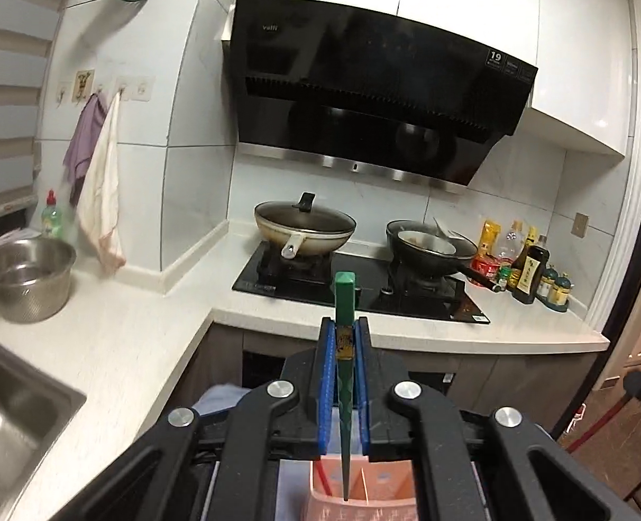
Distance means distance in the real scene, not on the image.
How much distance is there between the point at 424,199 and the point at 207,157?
2.750 feet

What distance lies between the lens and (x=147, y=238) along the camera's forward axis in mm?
708

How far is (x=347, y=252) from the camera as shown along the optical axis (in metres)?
1.290

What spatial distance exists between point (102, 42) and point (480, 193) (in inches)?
56.79

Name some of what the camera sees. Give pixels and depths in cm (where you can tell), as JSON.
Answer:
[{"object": "pink basket", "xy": [360, 515], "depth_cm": 27.1}, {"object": "red stick", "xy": [323, 483], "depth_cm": 31.1}, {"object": "green chopstick", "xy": [344, 363]}]

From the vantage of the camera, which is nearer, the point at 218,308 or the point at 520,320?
the point at 218,308

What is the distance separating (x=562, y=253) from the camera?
1.151 meters

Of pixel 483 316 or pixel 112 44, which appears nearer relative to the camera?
pixel 112 44

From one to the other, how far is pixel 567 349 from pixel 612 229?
1.651ft

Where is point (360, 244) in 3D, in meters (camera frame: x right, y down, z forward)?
(0.161, -0.064, 1.303)

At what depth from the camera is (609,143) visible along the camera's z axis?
751 millimetres

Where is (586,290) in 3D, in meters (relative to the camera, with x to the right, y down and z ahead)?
(1.051, 0.141, 0.973)

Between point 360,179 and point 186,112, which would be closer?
point 186,112

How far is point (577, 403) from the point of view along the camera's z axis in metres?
0.931

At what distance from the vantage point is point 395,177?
3.834ft

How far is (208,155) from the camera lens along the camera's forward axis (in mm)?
921

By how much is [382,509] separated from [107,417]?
1.314 feet

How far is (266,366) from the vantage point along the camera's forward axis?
829 mm
